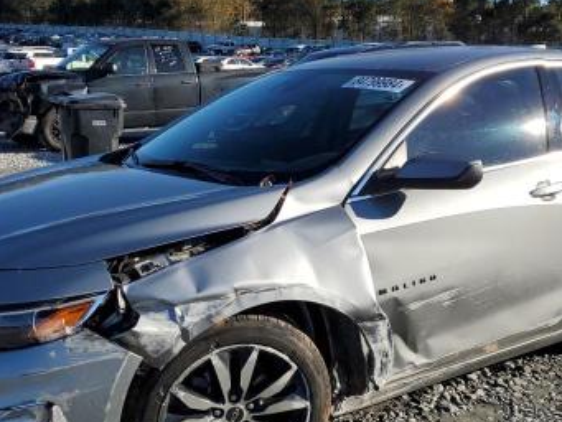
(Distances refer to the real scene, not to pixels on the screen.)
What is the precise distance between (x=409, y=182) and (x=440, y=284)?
1.53 ft

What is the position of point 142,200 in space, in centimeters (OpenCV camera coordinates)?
(-54, -4, 333)

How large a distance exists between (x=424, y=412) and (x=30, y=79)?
11.3m

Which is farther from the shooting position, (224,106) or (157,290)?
(224,106)

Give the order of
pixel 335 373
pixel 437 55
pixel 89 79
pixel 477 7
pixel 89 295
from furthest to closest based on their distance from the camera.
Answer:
pixel 477 7 > pixel 89 79 > pixel 437 55 > pixel 335 373 > pixel 89 295

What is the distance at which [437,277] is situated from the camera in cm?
347

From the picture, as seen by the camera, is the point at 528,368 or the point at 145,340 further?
the point at 528,368

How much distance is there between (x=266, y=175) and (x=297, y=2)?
7404 cm

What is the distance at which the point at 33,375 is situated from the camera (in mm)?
2678

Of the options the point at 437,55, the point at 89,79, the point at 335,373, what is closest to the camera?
the point at 335,373

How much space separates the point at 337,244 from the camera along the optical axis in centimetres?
323

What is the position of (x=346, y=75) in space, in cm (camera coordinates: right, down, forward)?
(32, -65, 413)

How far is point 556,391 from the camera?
4091 mm

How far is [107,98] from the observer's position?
26.8 feet

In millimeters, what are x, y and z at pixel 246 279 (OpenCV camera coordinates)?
(-123, 244, 2989)

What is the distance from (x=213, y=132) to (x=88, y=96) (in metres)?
4.33

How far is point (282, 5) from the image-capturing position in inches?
3016

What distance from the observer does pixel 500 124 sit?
387cm

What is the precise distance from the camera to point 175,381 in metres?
2.89

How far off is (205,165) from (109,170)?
19.8 inches

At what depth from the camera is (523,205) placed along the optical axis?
3.75m

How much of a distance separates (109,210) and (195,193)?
0.34 meters
